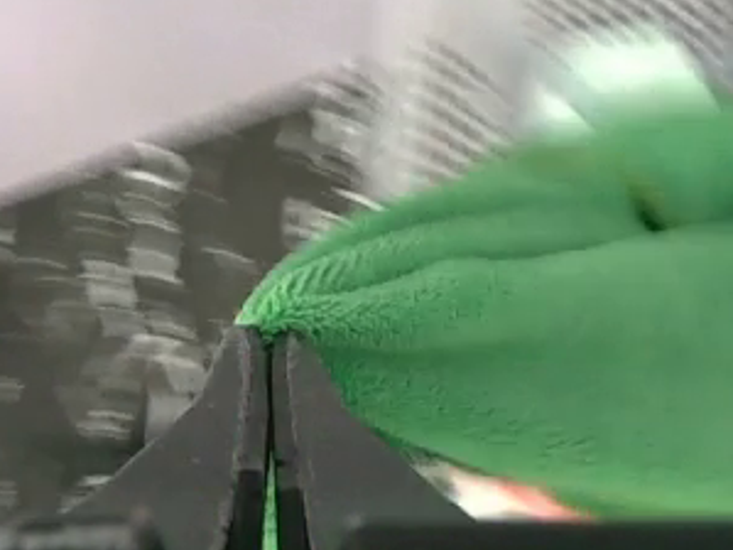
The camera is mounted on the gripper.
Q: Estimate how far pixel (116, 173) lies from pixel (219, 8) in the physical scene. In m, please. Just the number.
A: 0.162
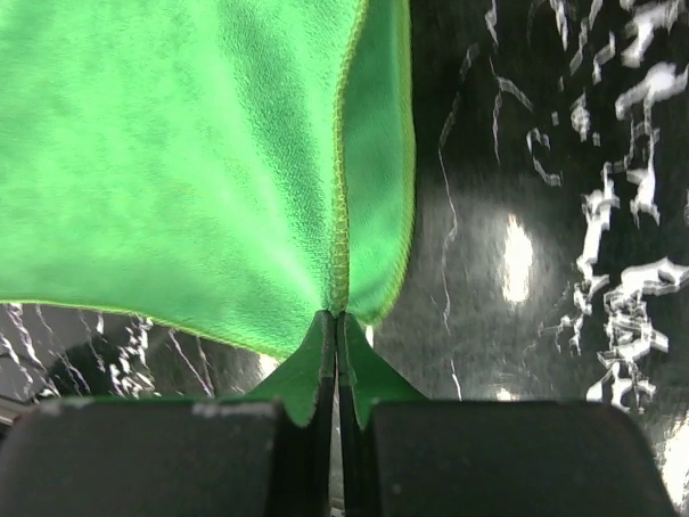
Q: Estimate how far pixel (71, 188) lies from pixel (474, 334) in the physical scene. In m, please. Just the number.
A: 0.240
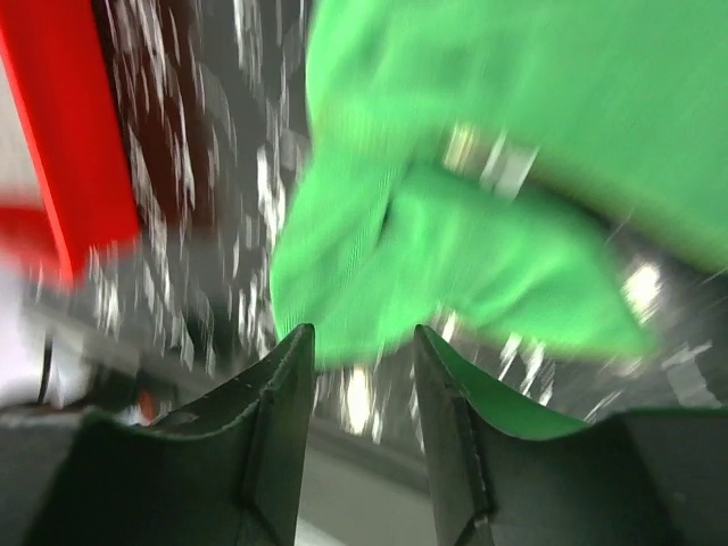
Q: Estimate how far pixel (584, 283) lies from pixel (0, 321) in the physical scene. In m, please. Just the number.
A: 0.837
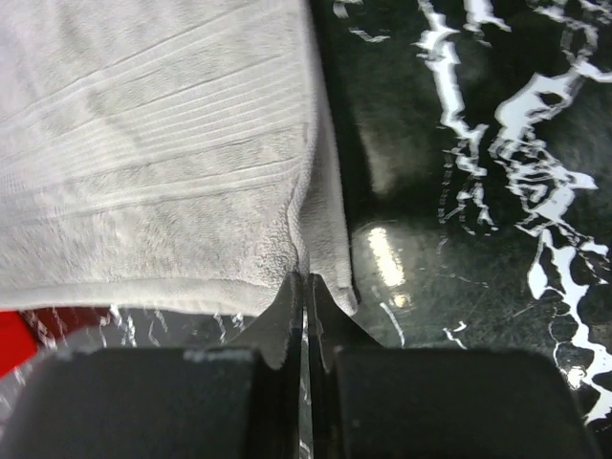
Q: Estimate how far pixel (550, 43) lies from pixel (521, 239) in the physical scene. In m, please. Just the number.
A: 0.069
